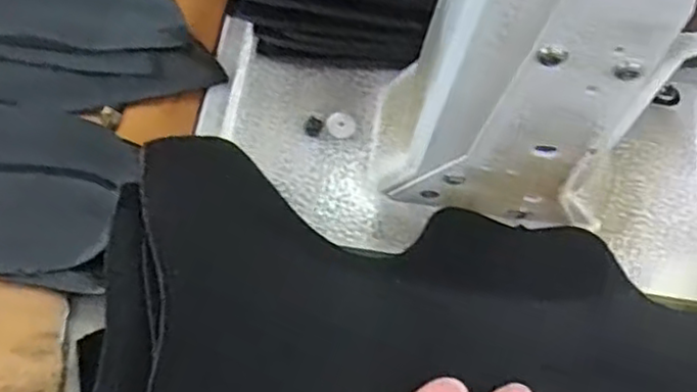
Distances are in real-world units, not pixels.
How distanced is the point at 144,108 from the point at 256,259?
104mm

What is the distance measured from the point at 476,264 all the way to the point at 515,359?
35 mm

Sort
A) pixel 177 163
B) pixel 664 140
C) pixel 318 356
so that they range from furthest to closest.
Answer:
pixel 664 140
pixel 177 163
pixel 318 356

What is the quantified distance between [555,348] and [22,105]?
229 mm

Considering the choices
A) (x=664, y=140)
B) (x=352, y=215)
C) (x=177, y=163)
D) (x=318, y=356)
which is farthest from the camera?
(x=664, y=140)

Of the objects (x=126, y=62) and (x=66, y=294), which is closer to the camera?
(x=66, y=294)

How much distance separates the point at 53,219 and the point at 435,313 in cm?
14.3

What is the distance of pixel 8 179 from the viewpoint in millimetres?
269

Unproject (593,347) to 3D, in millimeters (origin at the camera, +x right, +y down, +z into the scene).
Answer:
(77, 48, 221)

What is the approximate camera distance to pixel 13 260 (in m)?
0.249

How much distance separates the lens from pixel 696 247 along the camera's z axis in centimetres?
27.0

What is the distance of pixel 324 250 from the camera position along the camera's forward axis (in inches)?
8.95

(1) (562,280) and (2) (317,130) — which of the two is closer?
(1) (562,280)

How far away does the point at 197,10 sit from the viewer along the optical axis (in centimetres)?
31.2

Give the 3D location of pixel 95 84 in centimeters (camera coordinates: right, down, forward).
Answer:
(-10.7, -4.7, 29.5)

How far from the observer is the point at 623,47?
0.173 metres

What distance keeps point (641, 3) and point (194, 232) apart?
0.142 m

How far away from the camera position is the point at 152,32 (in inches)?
11.93

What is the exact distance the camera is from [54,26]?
0.301m

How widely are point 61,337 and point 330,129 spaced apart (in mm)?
123

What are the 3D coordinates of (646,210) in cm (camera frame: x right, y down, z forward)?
(11.7, 0.6, 27.5)

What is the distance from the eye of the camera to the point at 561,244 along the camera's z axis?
0.244 metres

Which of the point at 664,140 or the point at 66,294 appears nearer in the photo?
the point at 66,294
